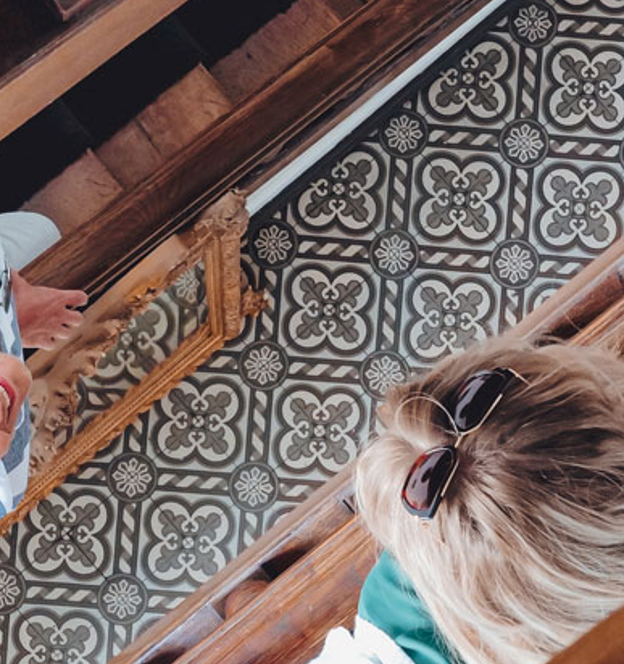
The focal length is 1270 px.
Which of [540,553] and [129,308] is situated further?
[129,308]

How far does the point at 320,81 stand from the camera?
2.13m

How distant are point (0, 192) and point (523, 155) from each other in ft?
3.73

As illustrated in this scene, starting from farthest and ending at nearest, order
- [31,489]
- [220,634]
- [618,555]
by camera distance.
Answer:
[31,489], [220,634], [618,555]

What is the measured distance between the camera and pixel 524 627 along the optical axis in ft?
3.51

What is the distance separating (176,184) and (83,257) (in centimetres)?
19

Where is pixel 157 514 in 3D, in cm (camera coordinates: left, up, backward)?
(32, -38, -260)

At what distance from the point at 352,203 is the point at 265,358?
39 centimetres

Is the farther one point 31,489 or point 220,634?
point 31,489

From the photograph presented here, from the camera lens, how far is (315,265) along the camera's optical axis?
2.73m

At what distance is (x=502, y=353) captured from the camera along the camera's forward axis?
1204 millimetres

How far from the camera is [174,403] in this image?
2655 mm

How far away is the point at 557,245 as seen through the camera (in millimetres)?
2728

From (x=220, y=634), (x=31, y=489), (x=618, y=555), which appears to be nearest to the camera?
(x=618, y=555)

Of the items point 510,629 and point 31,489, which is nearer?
point 510,629

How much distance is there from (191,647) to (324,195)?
55.1 inches

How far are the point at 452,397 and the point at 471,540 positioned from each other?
5.8 inches

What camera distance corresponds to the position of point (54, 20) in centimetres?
132

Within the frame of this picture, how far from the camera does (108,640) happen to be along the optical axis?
2523 millimetres

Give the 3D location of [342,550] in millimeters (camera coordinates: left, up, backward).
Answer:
(-36, -254, -1458)

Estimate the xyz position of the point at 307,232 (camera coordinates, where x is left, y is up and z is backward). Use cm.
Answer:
(1, 21, -275)

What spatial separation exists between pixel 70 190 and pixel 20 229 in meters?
0.11

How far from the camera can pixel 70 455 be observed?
8.30 feet
